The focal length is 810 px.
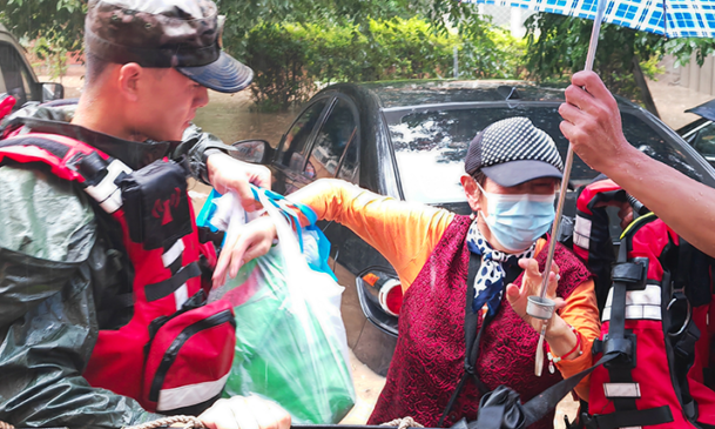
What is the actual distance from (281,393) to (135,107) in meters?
0.71

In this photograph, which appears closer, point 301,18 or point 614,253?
point 614,253

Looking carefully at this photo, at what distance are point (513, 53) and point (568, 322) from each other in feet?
36.5

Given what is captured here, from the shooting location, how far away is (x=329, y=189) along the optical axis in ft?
8.45

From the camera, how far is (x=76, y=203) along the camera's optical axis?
1508 millimetres

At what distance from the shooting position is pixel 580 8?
6.97 ft

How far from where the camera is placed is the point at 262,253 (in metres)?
1.88

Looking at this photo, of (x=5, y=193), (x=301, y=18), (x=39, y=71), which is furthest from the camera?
(x=39, y=71)

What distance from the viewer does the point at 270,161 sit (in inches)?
212

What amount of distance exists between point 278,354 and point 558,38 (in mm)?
6441

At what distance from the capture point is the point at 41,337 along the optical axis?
1413mm

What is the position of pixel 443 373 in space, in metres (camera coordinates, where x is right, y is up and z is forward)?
(0.23, -0.42, 2.17)

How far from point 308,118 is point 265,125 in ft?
23.0

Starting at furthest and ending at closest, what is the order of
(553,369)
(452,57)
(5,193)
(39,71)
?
1. (39,71)
2. (452,57)
3. (553,369)
4. (5,193)

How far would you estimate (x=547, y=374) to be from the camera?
2166 millimetres

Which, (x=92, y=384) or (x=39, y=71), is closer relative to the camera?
(x=92, y=384)

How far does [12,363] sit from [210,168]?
0.89m

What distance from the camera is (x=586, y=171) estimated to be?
3.95m

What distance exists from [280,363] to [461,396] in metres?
0.56

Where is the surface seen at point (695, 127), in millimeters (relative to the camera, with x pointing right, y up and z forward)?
(2517, 647, 5971)

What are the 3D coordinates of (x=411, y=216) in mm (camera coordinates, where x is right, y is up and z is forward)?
(167, -6, 2508)

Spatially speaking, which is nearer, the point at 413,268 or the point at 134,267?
the point at 134,267

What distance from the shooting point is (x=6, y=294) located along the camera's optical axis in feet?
4.56
